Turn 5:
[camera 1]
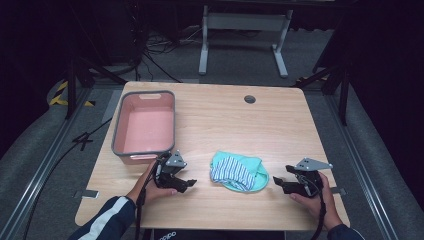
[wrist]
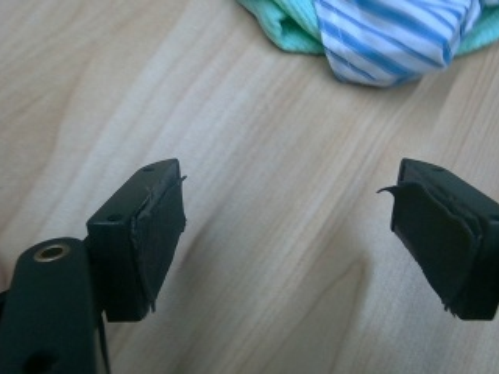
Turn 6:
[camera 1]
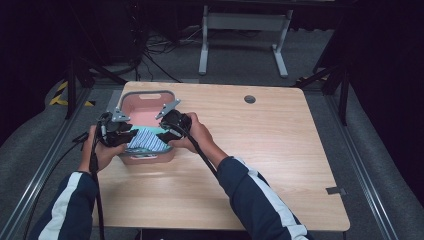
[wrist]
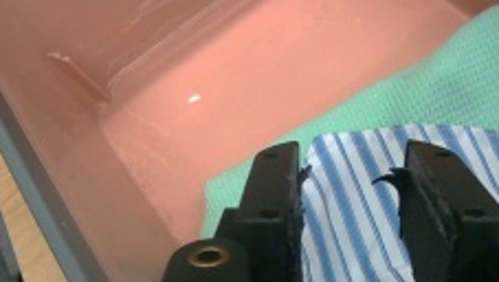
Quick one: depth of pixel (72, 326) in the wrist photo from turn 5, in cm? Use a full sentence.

Looking through the camera, pixel (72, 326) in the wrist photo from turn 5 is about 5.2 centimetres away.

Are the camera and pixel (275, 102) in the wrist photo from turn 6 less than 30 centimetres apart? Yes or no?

yes

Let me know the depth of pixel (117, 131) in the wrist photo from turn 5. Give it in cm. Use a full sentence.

The estimated depth of pixel (117, 131) in the wrist photo from turn 5 from the camera is 13.1 centimetres.

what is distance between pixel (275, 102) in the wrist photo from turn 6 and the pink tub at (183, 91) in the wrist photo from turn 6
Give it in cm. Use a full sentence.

The distance from pixel (275, 102) in the wrist photo from turn 6 to the pink tub at (183, 91) in the wrist photo from turn 6 is 5.0 centimetres.

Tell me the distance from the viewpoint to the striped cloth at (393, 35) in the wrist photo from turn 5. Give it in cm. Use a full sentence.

The camera is separated from the striped cloth at (393, 35) in the wrist photo from turn 5 by 12.6 centimetres.

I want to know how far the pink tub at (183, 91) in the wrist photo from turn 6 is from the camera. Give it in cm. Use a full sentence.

From the lens, the pink tub at (183, 91) in the wrist photo from turn 6 is about 25.4 centimetres away.

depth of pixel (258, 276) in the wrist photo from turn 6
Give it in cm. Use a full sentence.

The photo places pixel (258, 276) in the wrist photo from turn 6 at a depth of 8.2 centimetres.

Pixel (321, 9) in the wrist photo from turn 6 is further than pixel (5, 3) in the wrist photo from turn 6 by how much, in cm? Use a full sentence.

The camera's distance to pixel (321, 9) in the wrist photo from turn 6 is greater than its distance to pixel (5, 3) in the wrist photo from turn 6 by 3.6 centimetres.

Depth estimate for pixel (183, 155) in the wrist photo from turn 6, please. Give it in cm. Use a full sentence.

The camera sees pixel (183, 155) in the wrist photo from turn 6 at a depth of 23.5 centimetres.

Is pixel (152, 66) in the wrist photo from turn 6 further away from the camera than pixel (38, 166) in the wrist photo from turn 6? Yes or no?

yes

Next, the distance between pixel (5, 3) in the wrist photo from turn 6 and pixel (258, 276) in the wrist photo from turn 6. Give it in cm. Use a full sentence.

From pixel (5, 3) in the wrist photo from turn 6 to pixel (258, 276) in the wrist photo from turn 6 it is 18.5 centimetres.

